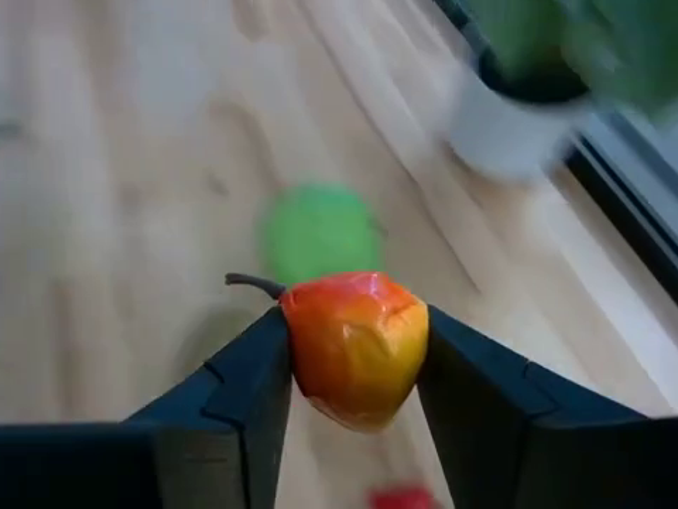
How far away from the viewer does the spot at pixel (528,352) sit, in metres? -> 0.304
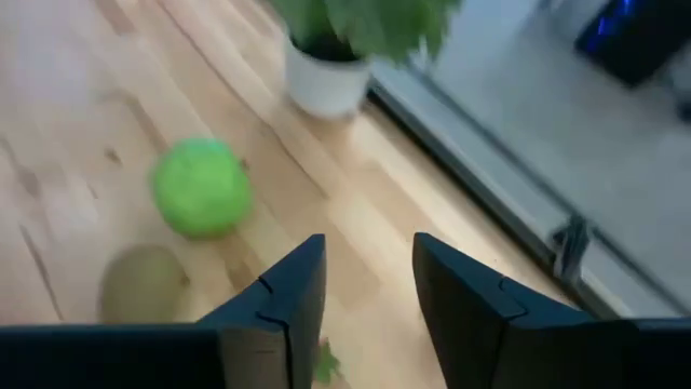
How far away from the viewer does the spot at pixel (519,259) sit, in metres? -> 0.353
